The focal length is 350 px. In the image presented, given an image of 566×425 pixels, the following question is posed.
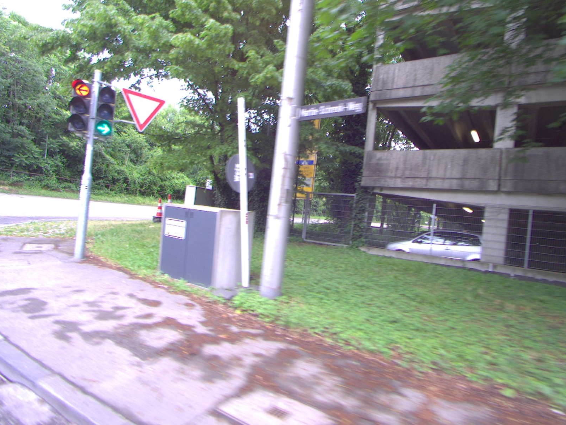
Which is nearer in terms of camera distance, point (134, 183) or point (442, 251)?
point (442, 251)

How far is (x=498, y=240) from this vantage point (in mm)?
9508

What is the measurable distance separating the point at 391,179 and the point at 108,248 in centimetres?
831

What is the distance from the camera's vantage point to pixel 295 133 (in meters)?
5.14

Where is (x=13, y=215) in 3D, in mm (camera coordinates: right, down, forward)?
(-10125, 120, 13862)

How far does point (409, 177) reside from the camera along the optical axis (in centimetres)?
1094

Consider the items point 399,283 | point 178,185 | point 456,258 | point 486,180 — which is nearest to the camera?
point 399,283

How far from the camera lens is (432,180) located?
10.5 m

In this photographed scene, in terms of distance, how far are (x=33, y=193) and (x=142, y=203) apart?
9102 millimetres

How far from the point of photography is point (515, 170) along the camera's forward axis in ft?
30.4

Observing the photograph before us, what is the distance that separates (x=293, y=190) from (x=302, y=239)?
26.7ft

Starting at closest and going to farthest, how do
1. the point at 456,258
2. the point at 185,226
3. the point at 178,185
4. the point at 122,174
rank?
the point at 185,226 → the point at 456,258 → the point at 122,174 → the point at 178,185

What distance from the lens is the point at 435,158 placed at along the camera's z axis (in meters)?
10.6

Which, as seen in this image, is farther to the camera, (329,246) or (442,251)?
(329,246)

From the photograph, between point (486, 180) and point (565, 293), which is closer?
point (565, 293)

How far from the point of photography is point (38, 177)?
29805 mm

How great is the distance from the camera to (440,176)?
34.1ft

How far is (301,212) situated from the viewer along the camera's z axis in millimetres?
13204

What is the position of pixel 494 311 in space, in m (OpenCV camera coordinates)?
(3.32, 1.49, 5.24)

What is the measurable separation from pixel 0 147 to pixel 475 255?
32.9 metres

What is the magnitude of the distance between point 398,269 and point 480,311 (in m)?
2.99

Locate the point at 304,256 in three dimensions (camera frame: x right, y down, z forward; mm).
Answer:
(589, 1110, 9153)

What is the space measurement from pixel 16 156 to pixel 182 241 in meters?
29.3
